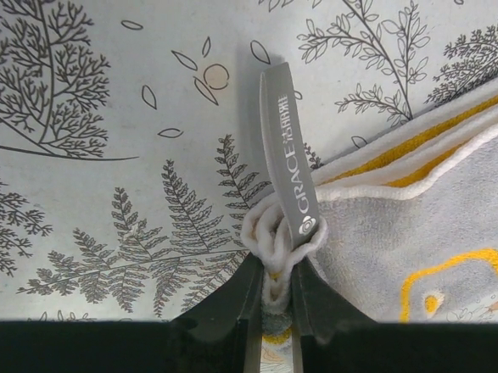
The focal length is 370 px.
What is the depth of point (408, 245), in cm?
16.4
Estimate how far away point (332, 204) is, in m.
0.14
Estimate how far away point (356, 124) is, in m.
0.13
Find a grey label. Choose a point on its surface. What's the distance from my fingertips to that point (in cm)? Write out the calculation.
Where the fingertips would meet: at (277, 255), depth ≈ 14.9 cm
Grey label: at (285, 143), depth ≈ 11.8 cm
Ahead = object depth - fingertip depth = 11.8 - 14.9 = -3.1 cm
Right of the fingertips ≈ 0.3 cm
Down from the fingertips ≈ -4.0 cm
Straight-line distance = √(ahead² + right² + down²) = √((-3.1)² + 0.3² + (-4.0)²) = 5.1 cm
